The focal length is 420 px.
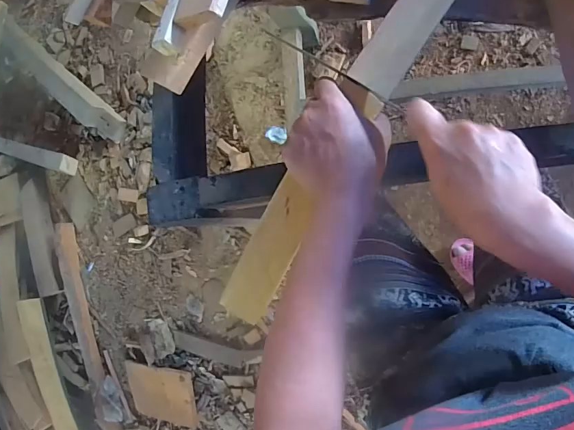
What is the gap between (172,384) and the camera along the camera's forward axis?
1284mm

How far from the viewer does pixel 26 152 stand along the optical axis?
1513 mm

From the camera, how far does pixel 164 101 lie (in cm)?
49.2

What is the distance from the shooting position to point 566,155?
0.331 metres

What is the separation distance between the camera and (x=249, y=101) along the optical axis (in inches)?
46.62

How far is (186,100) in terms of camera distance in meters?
0.520

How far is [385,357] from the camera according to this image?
1.679ft

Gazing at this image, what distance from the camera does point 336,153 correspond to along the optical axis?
341 millimetres

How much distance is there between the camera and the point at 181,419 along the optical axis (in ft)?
4.270

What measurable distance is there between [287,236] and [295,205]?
1.21 inches

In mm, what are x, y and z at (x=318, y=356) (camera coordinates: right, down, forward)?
(21, 111, 320)

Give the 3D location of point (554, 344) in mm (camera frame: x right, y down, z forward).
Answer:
(239, 124, 317)

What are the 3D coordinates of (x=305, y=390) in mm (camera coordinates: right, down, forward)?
(9, 135, 308)
